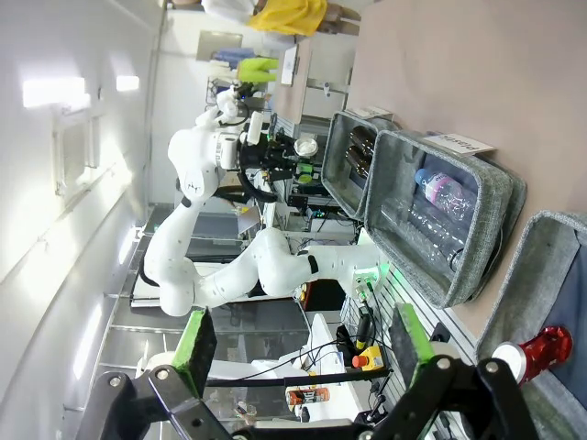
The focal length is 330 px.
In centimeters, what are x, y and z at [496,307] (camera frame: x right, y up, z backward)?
(24.7, -9.9, -34.7)

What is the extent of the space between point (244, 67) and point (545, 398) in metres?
4.825

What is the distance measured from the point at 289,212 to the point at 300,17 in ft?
4.799

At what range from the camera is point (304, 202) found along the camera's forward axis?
8.287 feet

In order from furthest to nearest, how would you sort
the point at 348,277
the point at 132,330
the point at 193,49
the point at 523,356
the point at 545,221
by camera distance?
the point at 193,49 → the point at 132,330 → the point at 348,277 → the point at 545,221 → the point at 523,356

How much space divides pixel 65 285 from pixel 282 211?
1998 mm

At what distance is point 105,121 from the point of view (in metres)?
3.216

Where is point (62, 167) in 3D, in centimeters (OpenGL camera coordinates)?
(-191.2, 49.1, -226.6)

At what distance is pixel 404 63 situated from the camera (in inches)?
27.49

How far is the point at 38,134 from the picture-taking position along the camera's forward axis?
1889mm

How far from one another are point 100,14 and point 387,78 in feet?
11.401

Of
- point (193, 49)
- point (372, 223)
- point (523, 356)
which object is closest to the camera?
point (523, 356)

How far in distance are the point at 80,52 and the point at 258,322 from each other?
3650 millimetres

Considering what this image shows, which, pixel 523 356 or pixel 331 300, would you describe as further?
pixel 331 300

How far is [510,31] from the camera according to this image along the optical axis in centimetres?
38.1

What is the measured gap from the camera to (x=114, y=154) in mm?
3556

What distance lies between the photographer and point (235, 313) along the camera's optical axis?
13.514 ft

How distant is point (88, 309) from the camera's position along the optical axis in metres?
2.803

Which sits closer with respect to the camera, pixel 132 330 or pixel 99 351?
pixel 99 351

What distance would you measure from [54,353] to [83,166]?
5.743ft

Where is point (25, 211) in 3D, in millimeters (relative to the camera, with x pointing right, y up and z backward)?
(-1867, 107, -1780)

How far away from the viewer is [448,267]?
52.7 centimetres

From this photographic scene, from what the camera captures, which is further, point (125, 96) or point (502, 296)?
point (125, 96)
